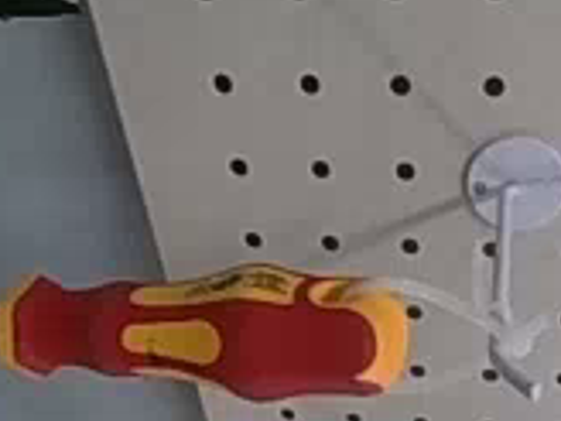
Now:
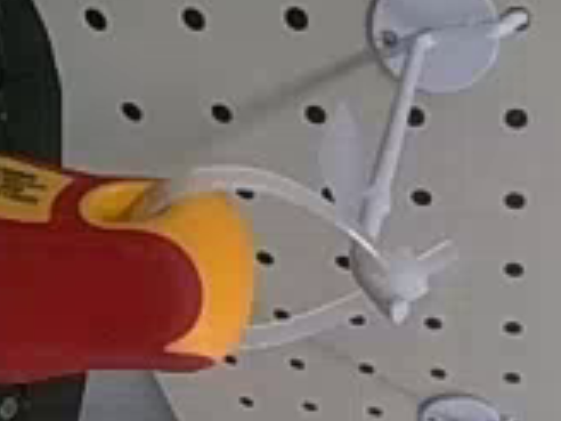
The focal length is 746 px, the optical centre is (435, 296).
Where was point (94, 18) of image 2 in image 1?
[238, 166]
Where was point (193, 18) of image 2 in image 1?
[320, 169]
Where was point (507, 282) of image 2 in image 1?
[558, 390]
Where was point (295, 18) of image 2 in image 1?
[404, 171]
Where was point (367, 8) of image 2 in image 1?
[465, 165]
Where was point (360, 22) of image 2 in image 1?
[458, 175]
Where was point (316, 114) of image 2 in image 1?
[410, 246]
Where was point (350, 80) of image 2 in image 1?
[443, 219]
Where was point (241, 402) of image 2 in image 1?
out of view
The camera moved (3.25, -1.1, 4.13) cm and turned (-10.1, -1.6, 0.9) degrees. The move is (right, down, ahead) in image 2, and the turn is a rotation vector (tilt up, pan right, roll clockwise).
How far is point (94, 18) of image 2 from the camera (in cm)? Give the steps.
Match in image 1: (238, 166)
Lens distortion: small
Without the rotation = (238, 166) rotated by (10.1, 1.6, -0.9) degrees = (248, 29)
Parallax in x = 248 − 94 = 154 px
Pixels from centre = 248 − 435 = -187 px
Depth = (focal length × move right − pixels from centre × move ahead) / parallax = (746 × 3.25 − (-187) × 4.13) / 154 = (2424.5 − (-772.31)) / 154 = 3196.81 / 154 = 20.8 cm
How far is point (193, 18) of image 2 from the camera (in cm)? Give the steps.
Match in image 1: (320, 169)
Lens distortion: small
Without the rotation = (320, 169) rotated by (10.1, 1.6, -0.9) degrees = (333, 31)
Parallax in x = 333 − 193 = 140 px
Pixels from centre = 333 − 435 = -102 px
Depth = (focal length × move right − pixels from centre × move ahead) / parallax = (746 × 3.25 − (-102) × 4.13) / 140 = (2424.5 − (-421.26)) / 140 = 2845.76 / 140 = 20.3 cm
